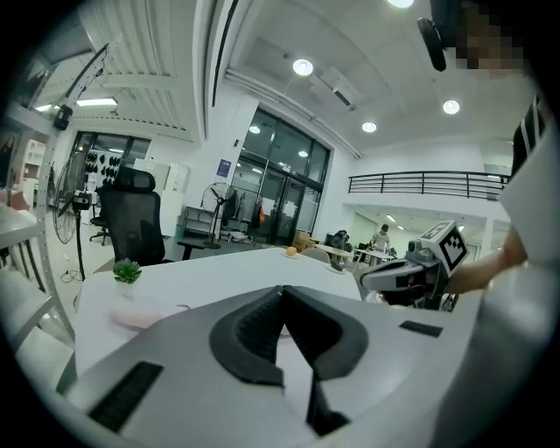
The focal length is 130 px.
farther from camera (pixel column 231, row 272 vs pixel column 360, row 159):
pixel column 360, row 159
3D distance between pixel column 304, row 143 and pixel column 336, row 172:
5 ft
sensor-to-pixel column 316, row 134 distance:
13 ft
